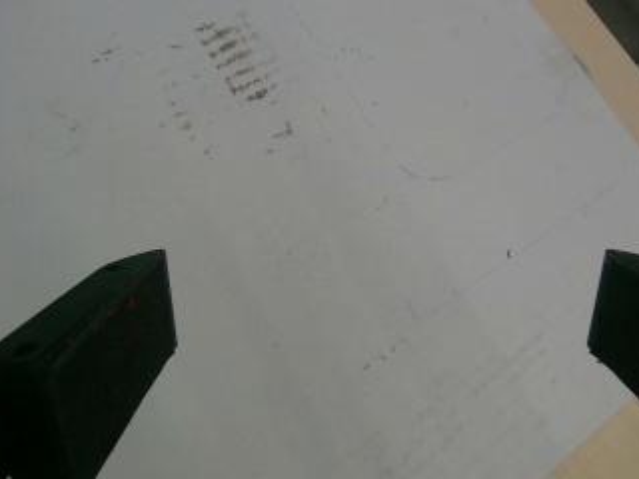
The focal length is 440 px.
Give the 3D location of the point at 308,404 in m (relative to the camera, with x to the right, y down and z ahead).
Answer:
(-0.006, 0.097, 0.256)

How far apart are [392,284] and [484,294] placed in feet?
0.22

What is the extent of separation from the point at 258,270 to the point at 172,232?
5.8 cm

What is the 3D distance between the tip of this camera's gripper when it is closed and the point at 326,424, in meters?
0.17

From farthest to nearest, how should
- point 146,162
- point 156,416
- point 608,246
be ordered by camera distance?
point 608,246, point 146,162, point 156,416

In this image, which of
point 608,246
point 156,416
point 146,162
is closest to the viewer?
point 156,416

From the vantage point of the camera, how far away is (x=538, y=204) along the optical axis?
12.62 inches

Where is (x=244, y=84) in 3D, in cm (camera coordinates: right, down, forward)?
(-5.2, -11.0, 30.9)

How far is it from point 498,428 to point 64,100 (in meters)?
0.35

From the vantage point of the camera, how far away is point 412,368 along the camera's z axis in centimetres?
27.1

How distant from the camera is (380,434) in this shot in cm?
25.7

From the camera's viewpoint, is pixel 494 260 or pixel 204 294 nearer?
pixel 204 294

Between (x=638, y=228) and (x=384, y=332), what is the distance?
0.23 metres

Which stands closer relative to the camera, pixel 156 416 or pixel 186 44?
pixel 156 416

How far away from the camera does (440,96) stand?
0.33 m

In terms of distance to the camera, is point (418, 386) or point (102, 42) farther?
point (102, 42)

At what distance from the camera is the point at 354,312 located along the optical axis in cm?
27.6

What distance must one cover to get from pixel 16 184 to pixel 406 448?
11.10 inches

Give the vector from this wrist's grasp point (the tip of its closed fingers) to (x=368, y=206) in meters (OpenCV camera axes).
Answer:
(0.020, -0.029, 0.186)

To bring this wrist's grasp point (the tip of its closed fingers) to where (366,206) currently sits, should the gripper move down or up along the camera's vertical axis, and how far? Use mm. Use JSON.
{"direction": "up", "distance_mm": 29}

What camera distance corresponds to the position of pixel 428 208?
11.99 inches

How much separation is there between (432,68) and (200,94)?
0.18m

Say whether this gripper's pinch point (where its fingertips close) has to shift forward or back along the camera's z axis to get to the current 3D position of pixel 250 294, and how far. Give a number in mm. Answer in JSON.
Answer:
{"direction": "forward", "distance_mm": 157}

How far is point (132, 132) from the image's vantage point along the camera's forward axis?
0.29 meters

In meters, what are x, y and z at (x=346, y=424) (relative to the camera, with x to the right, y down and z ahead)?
(0.016, 0.109, 0.256)

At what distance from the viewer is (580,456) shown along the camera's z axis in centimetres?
27.7

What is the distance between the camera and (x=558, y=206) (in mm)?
323
